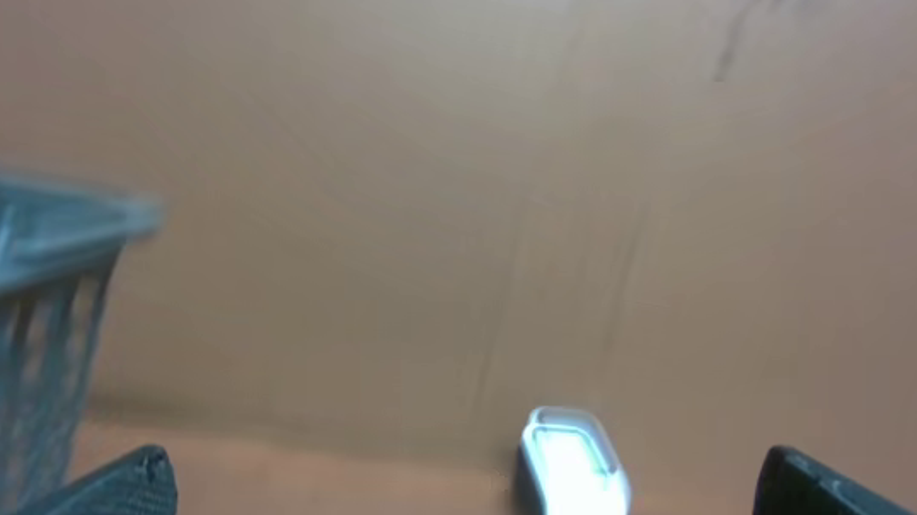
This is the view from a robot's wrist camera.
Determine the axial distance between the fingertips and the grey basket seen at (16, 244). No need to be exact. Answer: 114 mm.
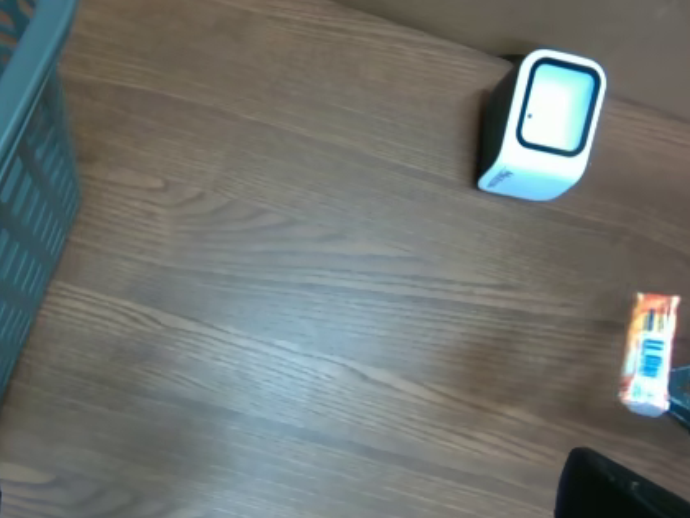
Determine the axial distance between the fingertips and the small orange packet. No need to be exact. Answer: 230 mm.
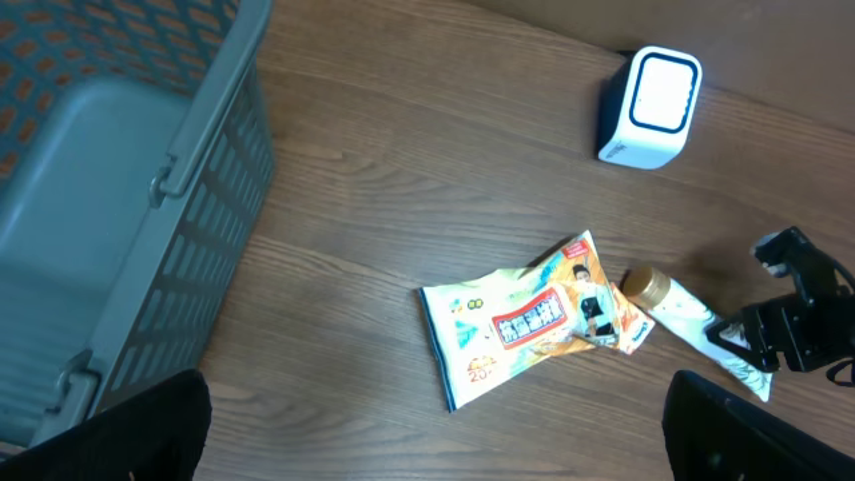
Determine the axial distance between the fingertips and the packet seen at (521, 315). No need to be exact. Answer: 317 mm.
